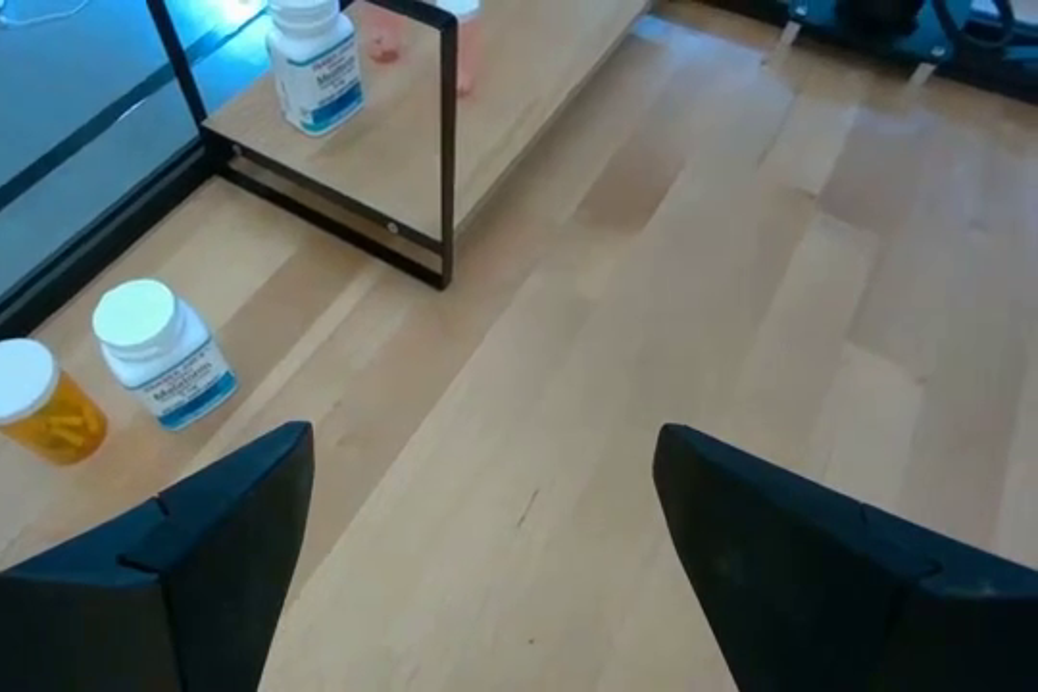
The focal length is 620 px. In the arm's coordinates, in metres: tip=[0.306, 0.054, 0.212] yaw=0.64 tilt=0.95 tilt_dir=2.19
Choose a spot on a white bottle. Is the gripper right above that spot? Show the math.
White bottle: at (164, 358)
Where the gripper would land: (439, 659)
Gap right in the picture: about -0.137 m
Gap up in the picture: about 0.124 m
Picture right, in the arm's axes = (cos(yaw), sin(yaw)) = (cos(0.64), sin(0.64)) = (0.802, 0.597)
Picture up, in the arm's axes = (-sin(yaw), cos(yaw)) = (-0.597, 0.802)
Move = gap right * picture right + gap up * picture up = -0.137 * (0.802, 0.597) + 0.124 * (-0.597, 0.802) = (-0.184, 0.018) m
New position = tip + move = (0.306, 0.054) + (-0.184, 0.018) = (0.122, 0.072) m
Distance to move = sqrt((-0.184)^2 + 0.018^2) = 0.185 m
Lined up (within 0.02 m)? 0.185 >= 0.02, so no
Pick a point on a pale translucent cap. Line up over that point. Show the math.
Pale translucent cap: at (10, 373)
Where the gripper would land: (439, 659)
Gap right in the picture: about -0.208 m
Gap up in the picture: about 0.112 m
Picture right, in the arm's axes = (cos(yaw), sin(yaw)) = (cos(0.64), sin(0.64)) = (0.802, 0.597)
Picture up, in the arm's axes = (-sin(yaw), cos(yaw)) = (-0.597, 0.802)
Move = gap right * picture right + gap up * picture up = -0.208 * (0.802, 0.597) + 0.112 * (-0.597, 0.802) = (-0.234, -0.034) m
New position = tip + move = (0.306, 0.054) + (-0.234, -0.034) = (0.072, 0.020) m
Distance to move = sqrt((-0.234)^2 + (-0.034)^2) = 0.236 m
Lined up to begin with (within 0.02 m)? 0.236 >= 0.02, so no
